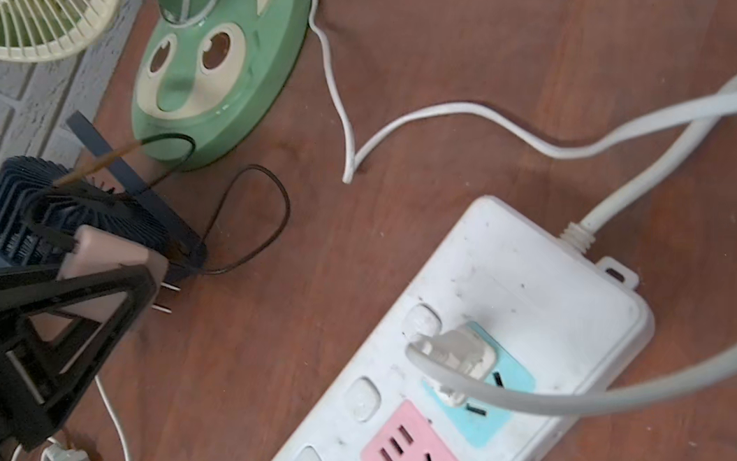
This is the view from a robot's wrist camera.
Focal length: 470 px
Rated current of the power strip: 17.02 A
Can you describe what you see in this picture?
A white power strip with a plug in it lies on a reddish-brown wooden surface, with cables, a pale pink plug adapter, a dark blue fan-like object and a green base with cartoon eyes nearby.
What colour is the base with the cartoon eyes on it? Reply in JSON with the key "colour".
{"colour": "green"}
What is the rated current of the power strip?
The power strip's rated current is 17.02 A.
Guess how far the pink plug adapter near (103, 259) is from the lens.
233 millimetres
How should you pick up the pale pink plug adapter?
Grip it by its plastic body and keep clear of the metal prongs.
